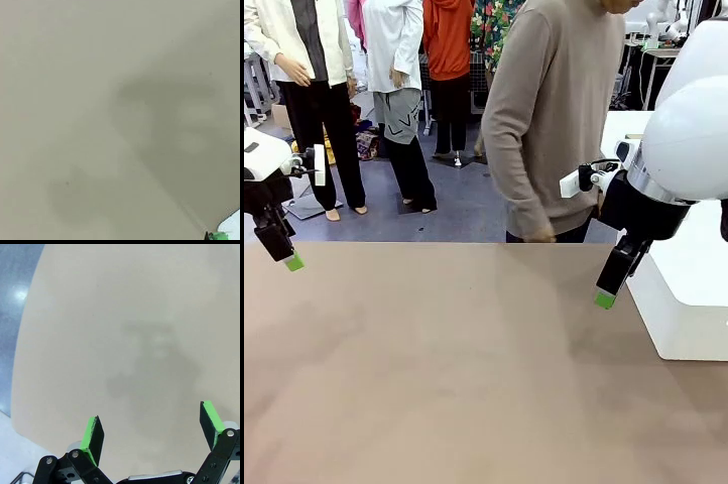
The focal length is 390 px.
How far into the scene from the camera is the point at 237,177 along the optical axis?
0.336 metres

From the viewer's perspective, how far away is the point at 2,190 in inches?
13.14

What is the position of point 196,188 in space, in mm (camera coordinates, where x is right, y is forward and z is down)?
(68, 337, 60)

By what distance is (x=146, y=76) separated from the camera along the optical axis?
1.049 ft

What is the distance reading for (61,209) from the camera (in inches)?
13.31

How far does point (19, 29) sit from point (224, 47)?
6.74 inches

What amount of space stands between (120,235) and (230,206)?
105 mm

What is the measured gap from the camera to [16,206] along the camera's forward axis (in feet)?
1.105

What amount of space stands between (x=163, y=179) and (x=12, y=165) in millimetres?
133

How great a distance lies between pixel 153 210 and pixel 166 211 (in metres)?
0.012

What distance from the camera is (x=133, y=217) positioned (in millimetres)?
341

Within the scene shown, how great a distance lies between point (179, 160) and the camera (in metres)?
0.333

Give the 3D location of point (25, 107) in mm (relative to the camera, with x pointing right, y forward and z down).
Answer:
(-80, 322, -11)

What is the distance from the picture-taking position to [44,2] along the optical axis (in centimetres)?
30.7

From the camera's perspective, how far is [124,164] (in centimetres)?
33.2

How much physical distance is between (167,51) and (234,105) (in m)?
0.074

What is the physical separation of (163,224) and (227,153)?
0.283 feet

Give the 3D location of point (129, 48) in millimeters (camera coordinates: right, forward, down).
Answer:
(8, 315, -59)
